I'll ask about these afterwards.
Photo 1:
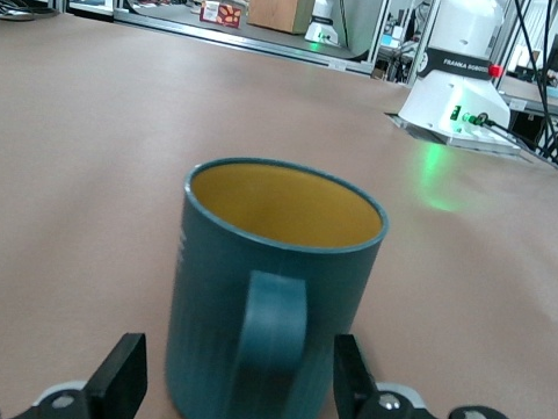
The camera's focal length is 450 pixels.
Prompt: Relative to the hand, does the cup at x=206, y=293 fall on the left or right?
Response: left

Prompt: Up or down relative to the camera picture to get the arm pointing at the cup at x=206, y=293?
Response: up

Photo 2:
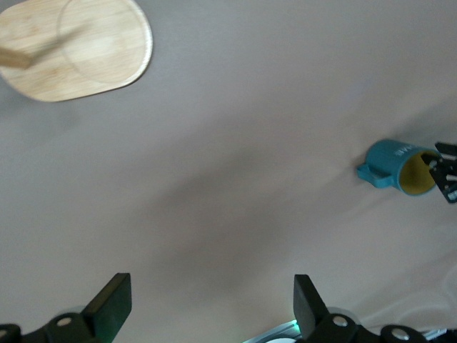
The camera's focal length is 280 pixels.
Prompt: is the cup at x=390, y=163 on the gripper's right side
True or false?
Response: True.

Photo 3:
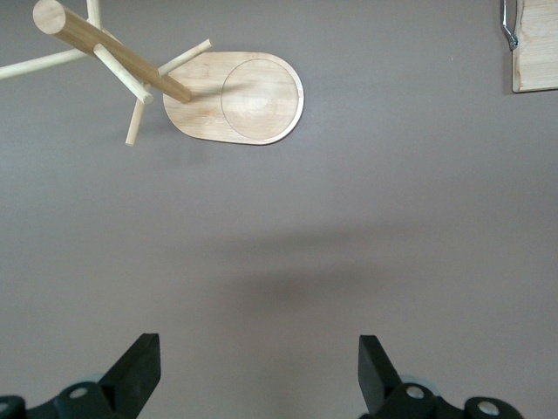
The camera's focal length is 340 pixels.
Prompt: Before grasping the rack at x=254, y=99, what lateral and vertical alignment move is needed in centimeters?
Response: left 3.3 / up 20.4

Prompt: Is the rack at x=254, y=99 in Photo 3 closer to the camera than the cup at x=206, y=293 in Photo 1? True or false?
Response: False.

